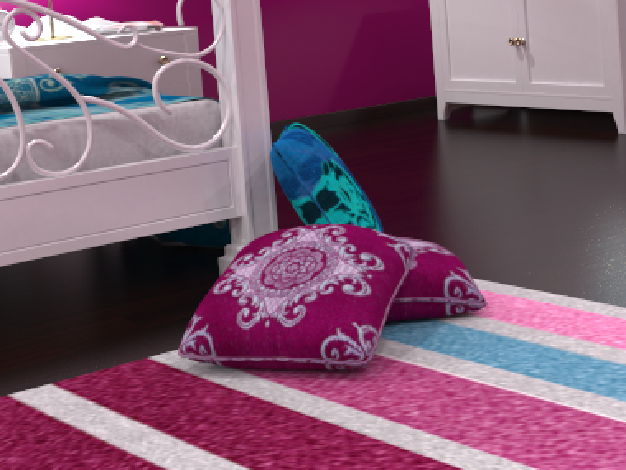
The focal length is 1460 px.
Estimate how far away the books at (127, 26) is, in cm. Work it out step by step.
Edges: (96, 27), (166, 27)
Real size ≈ 26.5 cm
Size in the image = 166 - 96 = 70 px
Depth = focal length * real size / size in the image = 1460 * 26.5 / 70 = 552.7 cm
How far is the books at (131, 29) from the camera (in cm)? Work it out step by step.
Edges: (96, 27), (166, 27)
Real size ≈ 26.8 cm
Size in the image = 166 - 96 = 70 px
Depth = focal length * real size / size in the image = 1460 * 26.8 / 70 = 559.0 cm
